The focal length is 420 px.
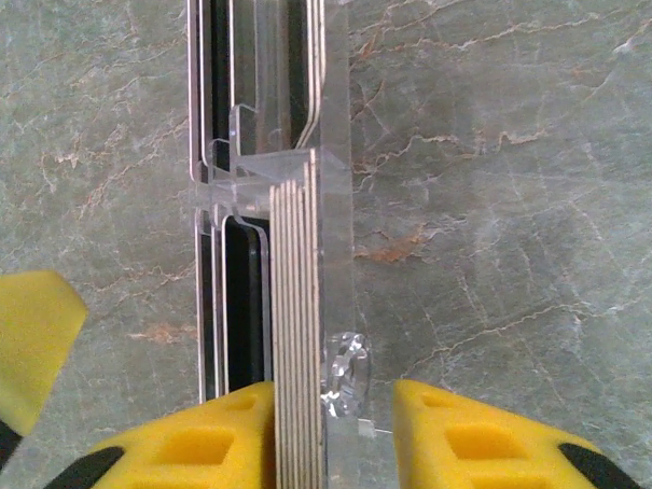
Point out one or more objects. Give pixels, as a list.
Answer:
- clear stand [330,115]

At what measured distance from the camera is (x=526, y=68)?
15.4 centimetres

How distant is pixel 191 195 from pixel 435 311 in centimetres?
13.8

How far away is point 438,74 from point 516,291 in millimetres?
91

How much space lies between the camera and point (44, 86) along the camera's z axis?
0.275 meters

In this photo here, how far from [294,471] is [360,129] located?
143 mm

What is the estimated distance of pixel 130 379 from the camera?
0.797 ft

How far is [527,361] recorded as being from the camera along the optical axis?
15.4 centimetres

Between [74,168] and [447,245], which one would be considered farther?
[74,168]

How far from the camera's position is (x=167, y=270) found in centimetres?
23.0

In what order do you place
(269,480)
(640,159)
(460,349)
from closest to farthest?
(269,480)
(640,159)
(460,349)

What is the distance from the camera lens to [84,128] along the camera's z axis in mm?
259

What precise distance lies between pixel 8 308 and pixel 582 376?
0.172 m

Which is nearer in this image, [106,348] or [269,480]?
[269,480]

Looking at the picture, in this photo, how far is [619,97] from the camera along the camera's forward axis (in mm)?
141

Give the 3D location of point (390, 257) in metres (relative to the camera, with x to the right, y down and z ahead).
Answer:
(0.027, 0.006, 0.177)

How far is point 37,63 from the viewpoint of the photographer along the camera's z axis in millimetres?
278

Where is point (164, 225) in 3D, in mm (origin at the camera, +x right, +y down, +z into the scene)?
(-88, -10, 231)
